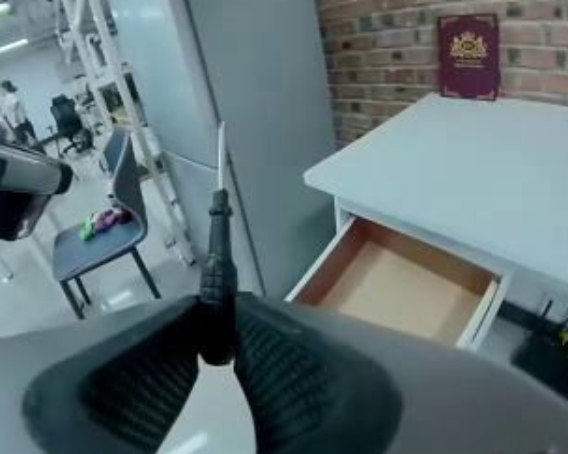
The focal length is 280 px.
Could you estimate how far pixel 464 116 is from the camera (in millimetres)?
612

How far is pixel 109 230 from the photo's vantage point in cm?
102.3

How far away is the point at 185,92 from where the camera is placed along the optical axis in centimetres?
64.2

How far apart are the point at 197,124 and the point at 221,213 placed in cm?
65.7

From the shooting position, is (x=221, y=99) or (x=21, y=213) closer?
(x=21, y=213)

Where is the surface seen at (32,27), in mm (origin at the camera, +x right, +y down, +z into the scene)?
(-3578, -2754, 2367)

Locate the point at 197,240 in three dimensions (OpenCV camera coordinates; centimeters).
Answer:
(-40.0, 7.0, 129.7)

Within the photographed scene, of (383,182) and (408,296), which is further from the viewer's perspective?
(408,296)

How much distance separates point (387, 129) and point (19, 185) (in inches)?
26.30

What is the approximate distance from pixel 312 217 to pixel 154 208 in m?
1.226

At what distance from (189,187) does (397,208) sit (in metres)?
0.794

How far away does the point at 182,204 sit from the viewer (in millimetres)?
1198

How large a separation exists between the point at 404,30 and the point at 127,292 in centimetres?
159.6

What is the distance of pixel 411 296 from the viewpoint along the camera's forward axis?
0.560 m

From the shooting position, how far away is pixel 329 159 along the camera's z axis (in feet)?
1.781

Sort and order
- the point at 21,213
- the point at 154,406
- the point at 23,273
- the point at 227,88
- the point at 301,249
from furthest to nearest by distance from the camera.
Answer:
the point at 23,273, the point at 301,249, the point at 227,88, the point at 21,213, the point at 154,406

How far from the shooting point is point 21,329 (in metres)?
1.109

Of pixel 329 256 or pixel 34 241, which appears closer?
pixel 329 256

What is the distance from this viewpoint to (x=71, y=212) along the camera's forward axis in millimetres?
2040

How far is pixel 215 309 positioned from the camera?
117 millimetres

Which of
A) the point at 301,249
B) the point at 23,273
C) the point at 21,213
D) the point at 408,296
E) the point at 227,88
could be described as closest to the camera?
the point at 21,213

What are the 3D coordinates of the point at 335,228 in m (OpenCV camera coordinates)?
(0.227, 0.011, 1.289)

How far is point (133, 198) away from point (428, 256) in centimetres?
87.1
